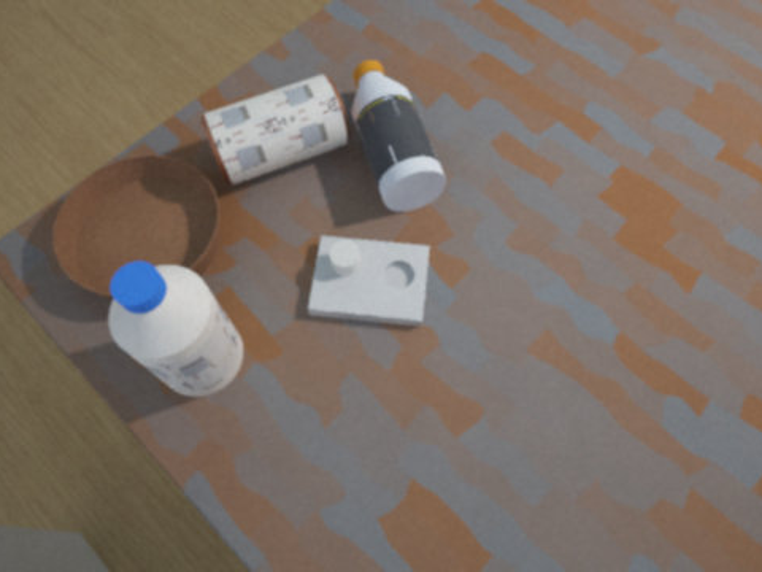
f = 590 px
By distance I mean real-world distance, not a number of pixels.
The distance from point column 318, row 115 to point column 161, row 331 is 24.4 cm.
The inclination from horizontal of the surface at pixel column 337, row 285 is 0 deg.
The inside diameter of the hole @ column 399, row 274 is 2.6 cm.
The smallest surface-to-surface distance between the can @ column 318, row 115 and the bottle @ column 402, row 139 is 0.8 cm.
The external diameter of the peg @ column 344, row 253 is 2.6 cm.
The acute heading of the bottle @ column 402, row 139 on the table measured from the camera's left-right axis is 73 deg.
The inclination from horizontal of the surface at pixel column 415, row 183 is 90 deg.
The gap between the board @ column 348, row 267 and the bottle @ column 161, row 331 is 6.0 cm.
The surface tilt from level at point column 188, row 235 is 0 deg.
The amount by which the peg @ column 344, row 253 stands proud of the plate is 1.7 cm.
